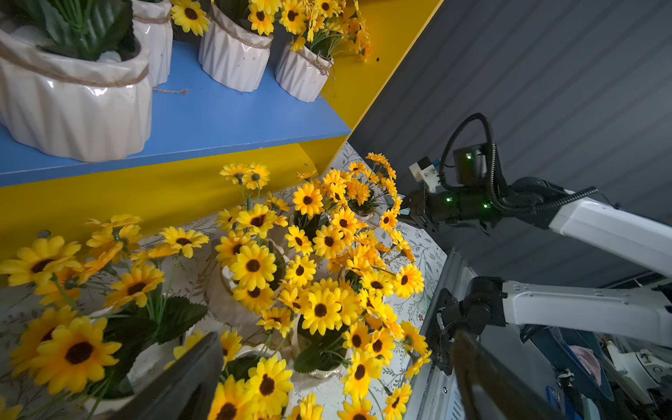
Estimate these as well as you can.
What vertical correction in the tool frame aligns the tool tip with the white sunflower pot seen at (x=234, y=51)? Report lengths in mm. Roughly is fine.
123 up
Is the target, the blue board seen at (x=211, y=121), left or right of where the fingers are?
left
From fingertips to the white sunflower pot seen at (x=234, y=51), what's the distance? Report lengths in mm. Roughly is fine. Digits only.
366
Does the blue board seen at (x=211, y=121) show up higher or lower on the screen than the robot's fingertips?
higher
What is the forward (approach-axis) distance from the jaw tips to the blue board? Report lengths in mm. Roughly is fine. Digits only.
247
